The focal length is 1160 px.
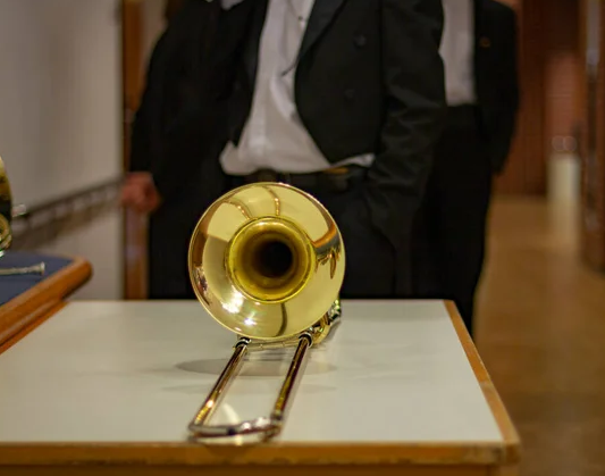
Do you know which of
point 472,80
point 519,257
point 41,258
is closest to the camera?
point 41,258

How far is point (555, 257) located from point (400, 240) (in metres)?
5.94

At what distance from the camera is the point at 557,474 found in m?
3.60

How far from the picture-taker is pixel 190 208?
3448mm

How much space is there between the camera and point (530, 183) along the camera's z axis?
13.6 m

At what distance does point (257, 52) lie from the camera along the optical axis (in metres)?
3.13

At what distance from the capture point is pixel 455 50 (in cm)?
434

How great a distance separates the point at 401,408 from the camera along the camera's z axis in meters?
1.70

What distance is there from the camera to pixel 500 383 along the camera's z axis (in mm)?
4763

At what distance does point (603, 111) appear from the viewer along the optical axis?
781 cm

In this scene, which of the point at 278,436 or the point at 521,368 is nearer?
the point at 278,436

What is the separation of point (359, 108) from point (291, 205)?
104 centimetres

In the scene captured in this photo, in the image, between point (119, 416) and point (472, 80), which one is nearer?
point (119, 416)

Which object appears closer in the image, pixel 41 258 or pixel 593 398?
pixel 41 258

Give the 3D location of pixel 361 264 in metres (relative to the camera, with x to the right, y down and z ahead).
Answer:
(0.16, 0.07, 3.08)

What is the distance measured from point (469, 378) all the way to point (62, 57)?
4.01 meters

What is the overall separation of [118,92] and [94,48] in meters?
0.32

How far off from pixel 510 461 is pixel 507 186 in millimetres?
12346

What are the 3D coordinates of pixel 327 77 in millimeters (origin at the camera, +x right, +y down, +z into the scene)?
(65, -419, 3032)

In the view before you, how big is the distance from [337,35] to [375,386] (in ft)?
4.68

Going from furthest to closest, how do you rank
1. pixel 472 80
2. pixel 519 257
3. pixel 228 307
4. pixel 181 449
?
pixel 519 257 → pixel 472 80 → pixel 228 307 → pixel 181 449

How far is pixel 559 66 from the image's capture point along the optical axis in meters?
13.3

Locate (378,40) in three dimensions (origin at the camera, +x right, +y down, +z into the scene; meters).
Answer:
(0.20, -0.52, 3.06)
